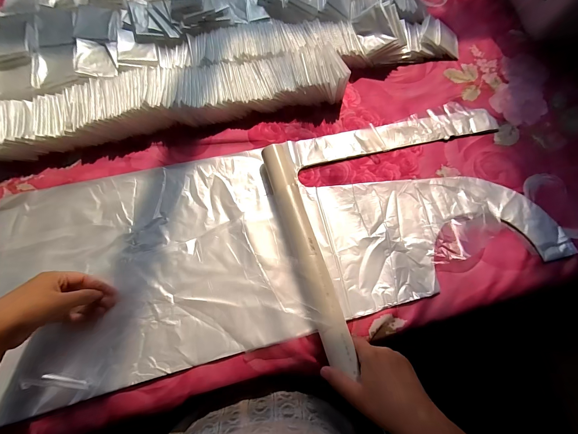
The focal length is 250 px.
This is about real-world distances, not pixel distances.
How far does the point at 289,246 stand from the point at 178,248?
17.0 cm

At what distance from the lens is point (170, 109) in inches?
16.55

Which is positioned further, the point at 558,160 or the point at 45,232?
the point at 558,160

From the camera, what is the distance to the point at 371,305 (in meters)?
0.373

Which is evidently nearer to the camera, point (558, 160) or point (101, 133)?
point (101, 133)

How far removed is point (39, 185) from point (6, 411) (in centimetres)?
30.8

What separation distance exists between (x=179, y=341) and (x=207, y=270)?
0.099 metres

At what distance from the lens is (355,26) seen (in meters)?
0.518

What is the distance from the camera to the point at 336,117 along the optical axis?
49.1cm

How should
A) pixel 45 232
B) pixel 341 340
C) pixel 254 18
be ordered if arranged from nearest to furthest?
1. pixel 341 340
2. pixel 45 232
3. pixel 254 18

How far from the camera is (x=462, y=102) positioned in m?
0.515

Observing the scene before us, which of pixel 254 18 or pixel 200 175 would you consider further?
pixel 254 18

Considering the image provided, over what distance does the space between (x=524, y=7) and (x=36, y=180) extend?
1.056 metres

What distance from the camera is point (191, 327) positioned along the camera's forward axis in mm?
353

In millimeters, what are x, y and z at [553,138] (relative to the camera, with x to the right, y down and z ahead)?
(506, -150, 486)

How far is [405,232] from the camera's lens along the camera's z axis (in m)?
0.415

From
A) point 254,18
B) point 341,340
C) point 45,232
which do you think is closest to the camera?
point 341,340

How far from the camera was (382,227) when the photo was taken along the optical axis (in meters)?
0.417

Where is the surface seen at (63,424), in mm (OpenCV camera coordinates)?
(-280, 258, 316)

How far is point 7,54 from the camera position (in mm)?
415

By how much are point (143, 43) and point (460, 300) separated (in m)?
0.690

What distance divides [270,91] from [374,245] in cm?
32.2

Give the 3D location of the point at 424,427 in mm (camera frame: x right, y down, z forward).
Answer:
(134, 208, 251)
